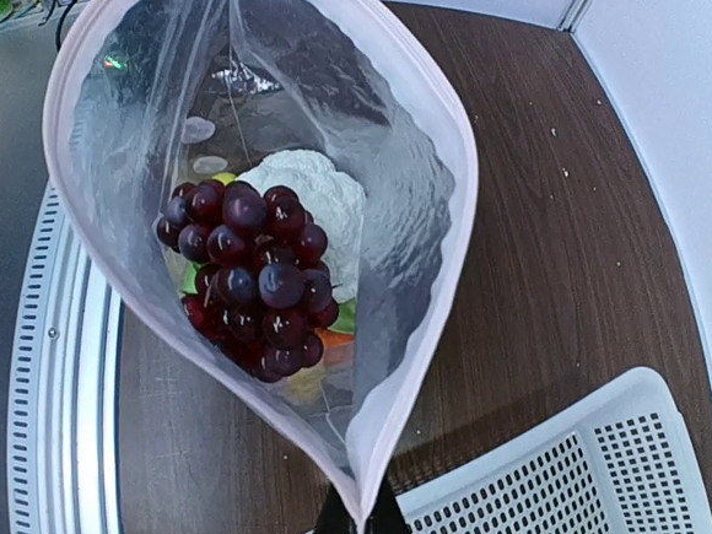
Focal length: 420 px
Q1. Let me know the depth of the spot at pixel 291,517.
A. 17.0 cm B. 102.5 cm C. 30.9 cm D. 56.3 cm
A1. C

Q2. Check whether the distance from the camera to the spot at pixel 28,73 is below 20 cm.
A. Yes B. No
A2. B

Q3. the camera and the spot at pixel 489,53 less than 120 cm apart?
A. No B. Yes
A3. B

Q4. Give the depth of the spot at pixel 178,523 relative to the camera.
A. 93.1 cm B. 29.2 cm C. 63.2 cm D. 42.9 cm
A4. B

